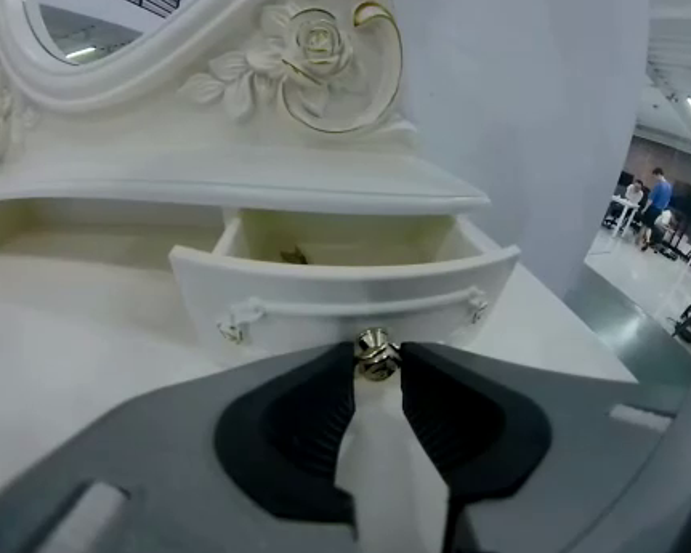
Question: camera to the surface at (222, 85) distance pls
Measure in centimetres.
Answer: 17 cm or so.

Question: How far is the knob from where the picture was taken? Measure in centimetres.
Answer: That's 10 cm.

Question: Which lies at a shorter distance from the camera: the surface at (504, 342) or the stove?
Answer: I can't tell, because I don't see any stove.

